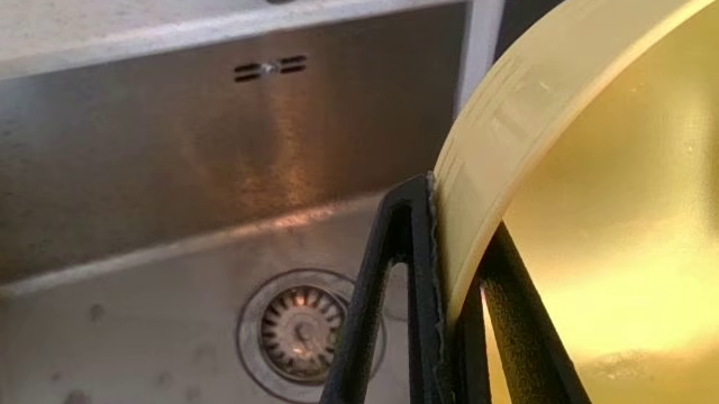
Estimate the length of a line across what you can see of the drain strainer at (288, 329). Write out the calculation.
Actual size ≈ 9.9 cm
Opposite edges: (270, 392), (306, 270)
Size in the image = sqrt((306 - 270)^2 + (392 - 270)^2) = 127 px
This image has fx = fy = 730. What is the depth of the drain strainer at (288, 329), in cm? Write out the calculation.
Depth = focal length * actual size / size in the image = 730 * 9.9 / 127 = 56.9 cm
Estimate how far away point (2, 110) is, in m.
0.419
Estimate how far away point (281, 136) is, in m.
0.521
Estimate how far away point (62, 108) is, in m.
0.433
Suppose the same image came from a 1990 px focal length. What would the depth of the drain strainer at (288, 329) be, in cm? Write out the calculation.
Depth = focal length * actual size / size in the image = 1990 * 9.9 / 127 = 155.1 cm
